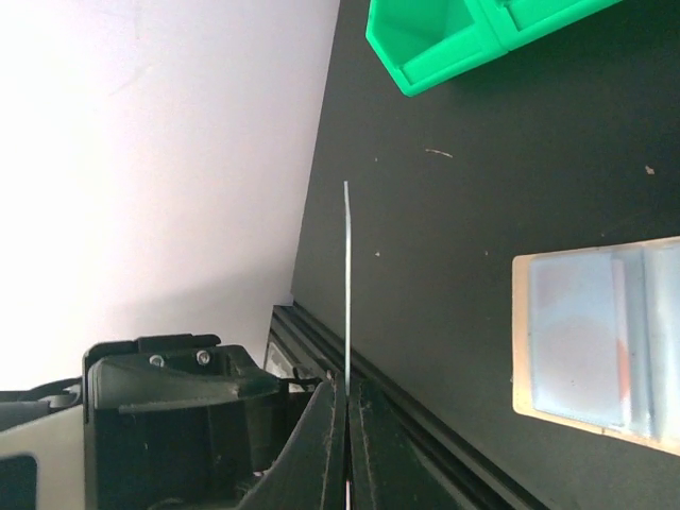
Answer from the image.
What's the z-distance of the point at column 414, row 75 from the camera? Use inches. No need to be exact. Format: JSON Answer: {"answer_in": 14}
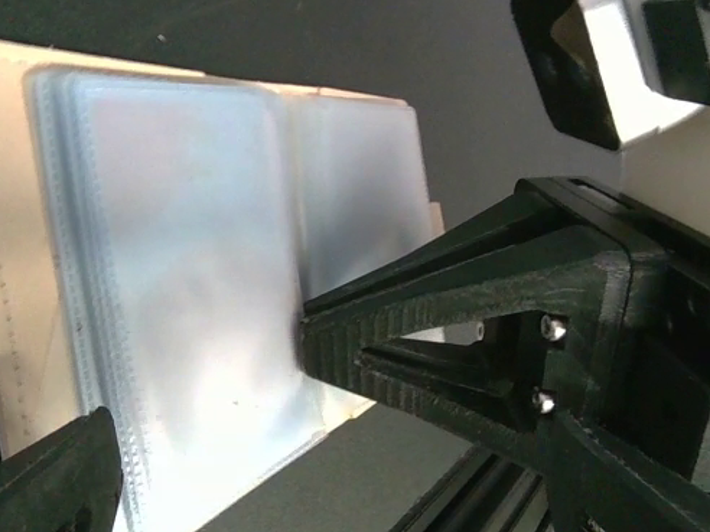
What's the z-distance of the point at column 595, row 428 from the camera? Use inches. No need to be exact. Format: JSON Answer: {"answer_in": 3}
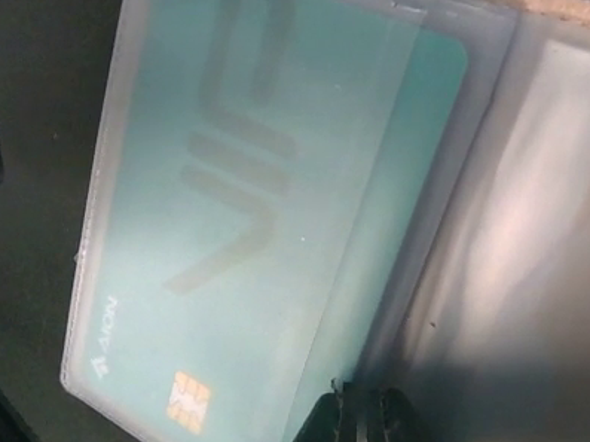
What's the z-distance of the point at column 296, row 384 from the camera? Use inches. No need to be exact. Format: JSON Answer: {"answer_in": 4}
